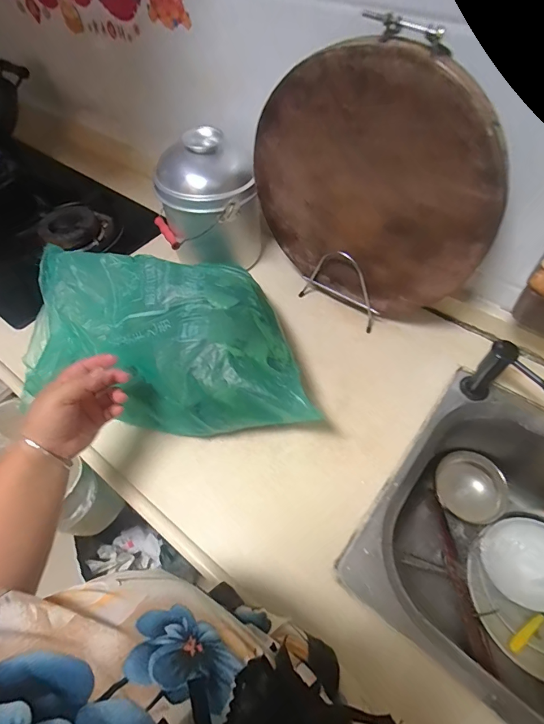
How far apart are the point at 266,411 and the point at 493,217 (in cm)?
37.0

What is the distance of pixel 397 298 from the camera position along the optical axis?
0.636m

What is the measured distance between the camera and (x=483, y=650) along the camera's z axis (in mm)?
573

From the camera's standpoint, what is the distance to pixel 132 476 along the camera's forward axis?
22.65 inches

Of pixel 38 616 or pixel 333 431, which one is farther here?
pixel 333 431

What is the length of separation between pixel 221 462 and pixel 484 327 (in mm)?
507

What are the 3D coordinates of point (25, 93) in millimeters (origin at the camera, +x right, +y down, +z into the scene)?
(-743, -809, 1169)

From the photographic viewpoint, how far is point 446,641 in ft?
1.512

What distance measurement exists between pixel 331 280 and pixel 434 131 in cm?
30.1

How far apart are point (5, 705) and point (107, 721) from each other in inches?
1.86

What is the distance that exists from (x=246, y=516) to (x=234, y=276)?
354 millimetres

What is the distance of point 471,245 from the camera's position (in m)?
0.509

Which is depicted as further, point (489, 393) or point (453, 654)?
point (489, 393)

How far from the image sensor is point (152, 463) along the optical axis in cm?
57.9

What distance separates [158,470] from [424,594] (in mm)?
462

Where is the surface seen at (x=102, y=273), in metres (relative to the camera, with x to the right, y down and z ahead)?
(-0.275, -0.143, 0.628)

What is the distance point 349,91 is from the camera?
18.23 inches

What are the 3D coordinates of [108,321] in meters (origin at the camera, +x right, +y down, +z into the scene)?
(-0.267, -0.067, 0.635)

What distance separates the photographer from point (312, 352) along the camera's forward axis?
0.694 meters

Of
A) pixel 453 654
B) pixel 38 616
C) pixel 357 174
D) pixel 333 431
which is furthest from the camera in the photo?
pixel 333 431

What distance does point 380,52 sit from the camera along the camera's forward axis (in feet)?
1.387

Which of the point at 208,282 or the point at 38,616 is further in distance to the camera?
the point at 208,282

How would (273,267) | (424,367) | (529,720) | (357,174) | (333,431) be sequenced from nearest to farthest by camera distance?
(529,720), (357,174), (333,431), (424,367), (273,267)
